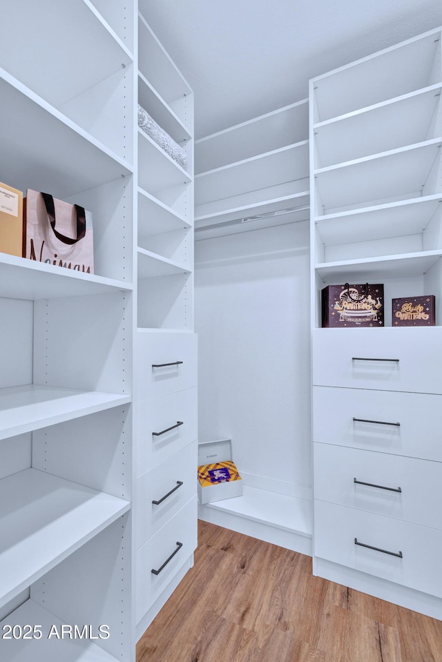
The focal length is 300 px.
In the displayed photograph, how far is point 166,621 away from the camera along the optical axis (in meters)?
1.19

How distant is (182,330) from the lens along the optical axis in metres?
1.50

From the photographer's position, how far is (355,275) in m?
1.67

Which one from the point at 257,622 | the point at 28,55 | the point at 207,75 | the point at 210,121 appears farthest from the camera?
the point at 210,121

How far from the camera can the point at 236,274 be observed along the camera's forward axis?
7.00ft

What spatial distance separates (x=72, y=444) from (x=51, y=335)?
42cm

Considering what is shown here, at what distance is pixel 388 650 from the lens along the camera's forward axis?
1.08m

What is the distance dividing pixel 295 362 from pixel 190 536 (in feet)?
3.69

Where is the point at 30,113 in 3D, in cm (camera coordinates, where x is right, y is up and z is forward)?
(-47, 53, 73)

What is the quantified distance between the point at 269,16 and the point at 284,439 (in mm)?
2164

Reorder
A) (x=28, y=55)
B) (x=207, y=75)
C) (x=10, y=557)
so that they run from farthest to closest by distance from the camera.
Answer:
1. (x=207, y=75)
2. (x=28, y=55)
3. (x=10, y=557)

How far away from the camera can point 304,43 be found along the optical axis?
136cm

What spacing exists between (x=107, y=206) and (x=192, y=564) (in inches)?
65.8

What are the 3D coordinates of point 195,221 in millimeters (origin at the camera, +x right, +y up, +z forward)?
(-177, 745, 2035)

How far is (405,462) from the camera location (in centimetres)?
127

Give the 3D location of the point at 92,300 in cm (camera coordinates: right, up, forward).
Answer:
(-46, 11, 108)

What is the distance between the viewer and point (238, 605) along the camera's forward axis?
1.26 m

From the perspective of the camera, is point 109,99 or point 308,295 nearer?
point 109,99

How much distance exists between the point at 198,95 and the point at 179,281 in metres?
1.07

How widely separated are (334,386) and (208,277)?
4.04 feet

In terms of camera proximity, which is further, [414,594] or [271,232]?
[271,232]

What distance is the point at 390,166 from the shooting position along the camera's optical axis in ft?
4.67

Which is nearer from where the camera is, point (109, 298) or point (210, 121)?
point (109, 298)
